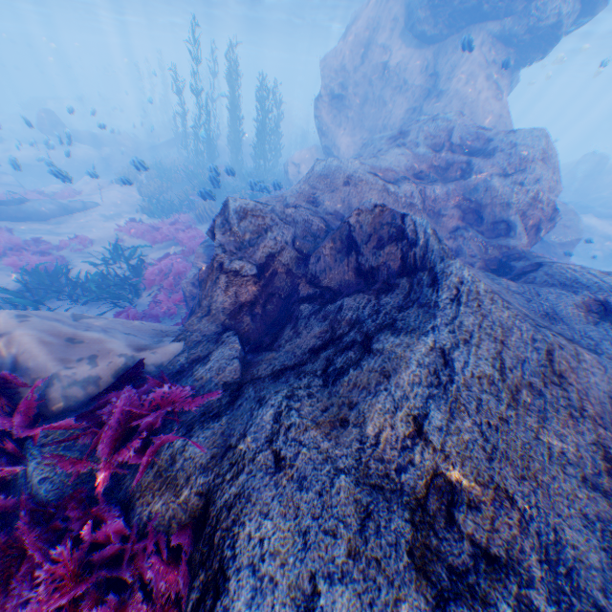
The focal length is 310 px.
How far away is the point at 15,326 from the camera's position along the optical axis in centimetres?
352

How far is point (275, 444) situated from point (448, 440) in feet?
4.79

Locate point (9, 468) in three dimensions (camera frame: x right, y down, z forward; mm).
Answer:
(-2367, 1292, 2439)

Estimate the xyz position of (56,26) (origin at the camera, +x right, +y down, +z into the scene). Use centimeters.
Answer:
(-4134, -4642, 5078)

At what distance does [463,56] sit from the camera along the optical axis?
13.1m

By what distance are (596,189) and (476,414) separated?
32365mm

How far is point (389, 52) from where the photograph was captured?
14875 millimetres

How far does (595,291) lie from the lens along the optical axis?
4957 mm

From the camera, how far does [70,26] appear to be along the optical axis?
49.6m

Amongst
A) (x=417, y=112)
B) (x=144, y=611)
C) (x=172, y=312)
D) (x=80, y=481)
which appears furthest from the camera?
(x=417, y=112)

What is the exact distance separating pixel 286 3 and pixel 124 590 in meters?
38.7

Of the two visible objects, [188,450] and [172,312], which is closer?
[188,450]

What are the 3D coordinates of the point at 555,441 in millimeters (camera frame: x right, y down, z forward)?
(2247, 1220, 2760)

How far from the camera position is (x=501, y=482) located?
2.42 meters

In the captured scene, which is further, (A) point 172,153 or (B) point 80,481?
(A) point 172,153

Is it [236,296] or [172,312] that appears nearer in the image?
[236,296]

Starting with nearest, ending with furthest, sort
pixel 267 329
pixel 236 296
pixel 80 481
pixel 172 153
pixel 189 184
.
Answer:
pixel 80 481 < pixel 236 296 < pixel 267 329 < pixel 189 184 < pixel 172 153

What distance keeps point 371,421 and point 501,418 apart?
120cm

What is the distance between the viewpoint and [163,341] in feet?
15.1

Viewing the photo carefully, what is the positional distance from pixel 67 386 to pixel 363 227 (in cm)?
469

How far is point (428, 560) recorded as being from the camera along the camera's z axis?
82.9 inches

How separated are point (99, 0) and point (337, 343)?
48764 mm

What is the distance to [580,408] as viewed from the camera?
3.04 m
